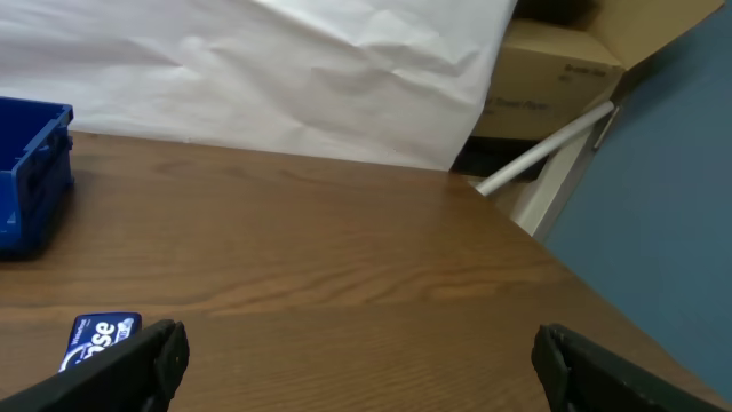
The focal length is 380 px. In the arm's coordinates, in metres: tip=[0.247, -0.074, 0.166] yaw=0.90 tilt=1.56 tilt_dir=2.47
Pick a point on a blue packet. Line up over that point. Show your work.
Blue packet: pixel (103, 330)
Spot straight below the gripper: below the image
Offset right in the image ≈ -0.141 m
Offset up in the image ≈ 0.102 m
Image right, in the arm's axes = (cos(yaw), sin(yaw)) = (cos(0.90), sin(0.90)) = (0.622, 0.783)
Image up, in the arm's axes = (-sin(yaw), cos(yaw)) = (-0.783, 0.622)
Move = offset right × image right + offset up × image up = -0.141 × (0.622, 0.783) + 0.102 × (-0.783, 0.622) = (-0.168, -0.047) m
New position = tip + move = (0.247, -0.074) + (-0.168, -0.047) = (0.079, -0.121) m
Distance to move = √((-0.168)² + (-0.047)²) = 0.174 m
Lined up before moving (within 0.02 m)? 0.174 ≥ 0.02, so no
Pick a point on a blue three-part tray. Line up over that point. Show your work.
Blue three-part tray: pixel (37, 179)
Spot straight below the gripper: below the image
Offset right in the image ≈ -0.254 m
Offset up in the image ≈ 0.204 m
Image right, in the arm's axes = (cos(yaw), sin(yaw)) = (cos(0.90), sin(0.90)) = (0.622, 0.783)
Image up, in the arm's axes = (-sin(yaw), cos(yaw)) = (-0.783, 0.622)
Move = offset right × image right + offset up × image up = -0.254 × (0.622, 0.783) + 0.204 × (-0.783, 0.622) = (-0.318, -0.072) m
New position = tip + move = (0.247, -0.074) + (-0.318, -0.072) = (-0.071, -0.146) m
Distance to move = √((-0.318)² + (-0.072)²) = 0.326 m
Lined up before moving (within 0.02 m)? 0.326 ≥ 0.02, so no
